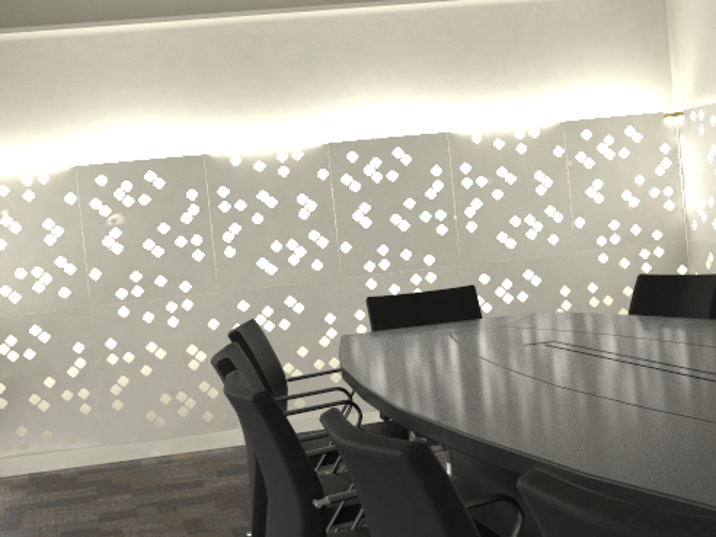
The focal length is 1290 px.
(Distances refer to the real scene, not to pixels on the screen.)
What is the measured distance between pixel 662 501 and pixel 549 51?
5.05 meters

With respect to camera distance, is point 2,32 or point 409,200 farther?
point 409,200

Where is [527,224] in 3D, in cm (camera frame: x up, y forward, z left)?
(21, 637, -83)

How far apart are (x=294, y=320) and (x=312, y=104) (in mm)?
1062

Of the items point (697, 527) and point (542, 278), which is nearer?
point (697, 527)

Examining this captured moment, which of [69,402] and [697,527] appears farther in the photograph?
[69,402]

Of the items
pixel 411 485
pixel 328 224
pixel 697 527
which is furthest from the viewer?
pixel 328 224

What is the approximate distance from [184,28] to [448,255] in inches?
66.0

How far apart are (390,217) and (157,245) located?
113cm

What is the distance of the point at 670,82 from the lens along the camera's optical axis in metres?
6.69

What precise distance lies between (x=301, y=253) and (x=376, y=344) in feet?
7.71

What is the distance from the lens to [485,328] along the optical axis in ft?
13.6

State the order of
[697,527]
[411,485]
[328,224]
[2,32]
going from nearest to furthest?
[697,527] < [411,485] < [2,32] < [328,224]

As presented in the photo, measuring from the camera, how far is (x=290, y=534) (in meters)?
2.45

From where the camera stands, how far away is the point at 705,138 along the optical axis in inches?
248

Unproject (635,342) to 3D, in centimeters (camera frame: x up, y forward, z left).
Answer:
(-19, 338, -72)

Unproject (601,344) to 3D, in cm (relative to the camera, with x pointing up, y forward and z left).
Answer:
(-20, 341, -64)

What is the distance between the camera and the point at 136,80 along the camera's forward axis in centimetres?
608

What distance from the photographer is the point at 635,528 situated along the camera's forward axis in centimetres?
125

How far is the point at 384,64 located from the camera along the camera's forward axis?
6.35 metres

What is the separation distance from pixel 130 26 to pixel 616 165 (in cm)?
247

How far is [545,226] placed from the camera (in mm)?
6392

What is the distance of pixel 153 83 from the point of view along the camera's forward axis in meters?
6.10
